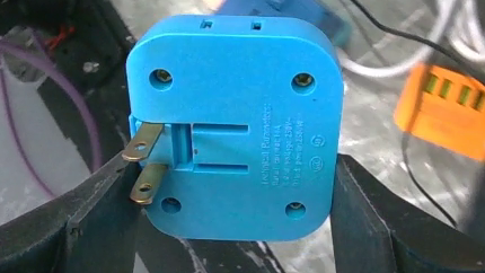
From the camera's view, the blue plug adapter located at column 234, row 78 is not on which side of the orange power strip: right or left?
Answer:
right
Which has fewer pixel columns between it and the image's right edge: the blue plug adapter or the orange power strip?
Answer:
the orange power strip
